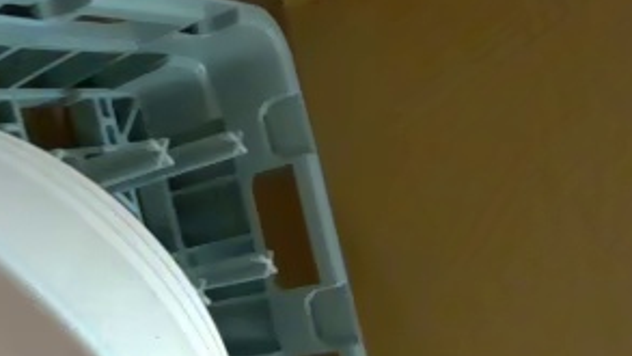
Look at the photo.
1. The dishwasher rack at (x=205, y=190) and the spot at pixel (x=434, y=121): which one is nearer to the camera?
The dishwasher rack at (x=205, y=190)
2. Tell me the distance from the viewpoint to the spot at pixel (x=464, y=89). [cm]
Approx. 52 cm
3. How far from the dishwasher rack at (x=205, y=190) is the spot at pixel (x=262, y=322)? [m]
Approx. 0.08 m
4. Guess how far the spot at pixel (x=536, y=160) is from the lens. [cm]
Approx. 50 cm
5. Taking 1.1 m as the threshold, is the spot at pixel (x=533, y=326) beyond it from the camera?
No
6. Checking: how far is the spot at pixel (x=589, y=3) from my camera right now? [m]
Approx. 0.49 m
